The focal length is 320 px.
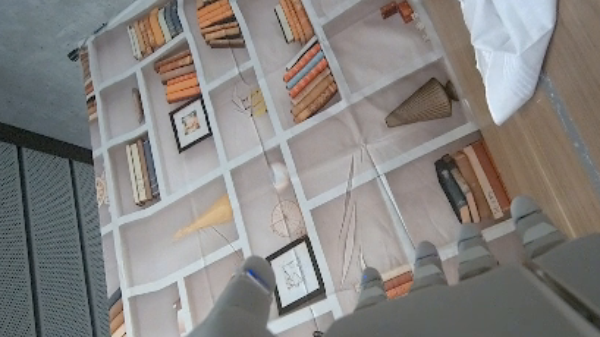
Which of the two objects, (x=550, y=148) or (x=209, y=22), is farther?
(x=209, y=22)

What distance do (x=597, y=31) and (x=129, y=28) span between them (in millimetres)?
1049

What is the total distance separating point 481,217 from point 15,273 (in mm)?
1508

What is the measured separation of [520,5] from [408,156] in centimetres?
30.5

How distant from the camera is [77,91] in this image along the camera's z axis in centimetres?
141.0

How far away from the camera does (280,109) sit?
2.327 ft

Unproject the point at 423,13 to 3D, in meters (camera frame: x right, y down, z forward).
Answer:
(0.239, -0.270, 0.628)

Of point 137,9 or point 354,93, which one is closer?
point 354,93

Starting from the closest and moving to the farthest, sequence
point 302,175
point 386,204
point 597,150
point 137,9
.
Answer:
point 597,150 < point 386,204 < point 302,175 < point 137,9

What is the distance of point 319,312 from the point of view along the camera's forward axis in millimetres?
541

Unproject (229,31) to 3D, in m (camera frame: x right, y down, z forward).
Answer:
(-0.153, -0.286, 0.836)

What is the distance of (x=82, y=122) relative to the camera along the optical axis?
155.1 cm

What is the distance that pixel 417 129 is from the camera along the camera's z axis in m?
0.573

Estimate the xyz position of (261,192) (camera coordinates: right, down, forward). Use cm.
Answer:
(-7.1, 4.7, 66.8)

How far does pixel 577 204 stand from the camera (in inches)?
11.36

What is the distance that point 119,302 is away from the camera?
74.1 centimetres

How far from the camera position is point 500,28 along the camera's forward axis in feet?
1.084

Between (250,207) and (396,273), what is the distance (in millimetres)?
313

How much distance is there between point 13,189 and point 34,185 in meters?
0.068

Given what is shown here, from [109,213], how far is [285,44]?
0.538 metres

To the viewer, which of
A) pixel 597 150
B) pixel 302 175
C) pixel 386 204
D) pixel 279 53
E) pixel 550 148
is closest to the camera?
pixel 597 150

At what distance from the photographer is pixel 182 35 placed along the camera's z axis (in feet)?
2.949

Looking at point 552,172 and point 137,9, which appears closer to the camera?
point 552,172
